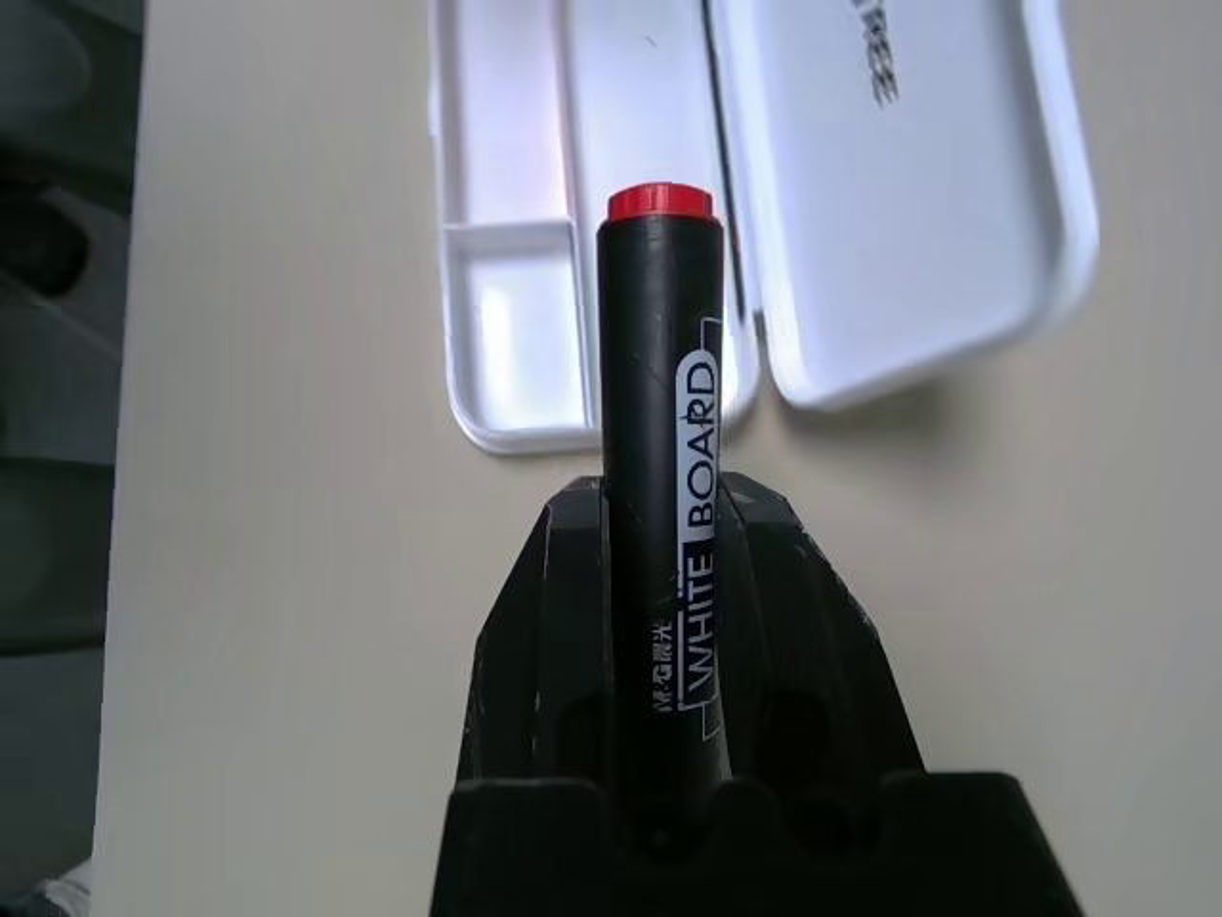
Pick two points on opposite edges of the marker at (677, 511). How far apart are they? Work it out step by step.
Real size ~ 1.5 cm
Opposite edges: (610, 511), (715, 511)
Apparent size = 715 - 610 = 105 px
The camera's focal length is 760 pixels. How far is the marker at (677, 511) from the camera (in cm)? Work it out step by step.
Distance = focal length * real size / apparent size = 760 * 1.5 / 105 = 10.9 cm
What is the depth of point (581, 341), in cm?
21.2
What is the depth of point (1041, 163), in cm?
13.2
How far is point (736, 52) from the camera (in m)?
0.216
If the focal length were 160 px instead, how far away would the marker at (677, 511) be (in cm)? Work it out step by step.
Distance = focal length * real size / apparent size = 160 * 1.5 / 105 = 2.3 cm
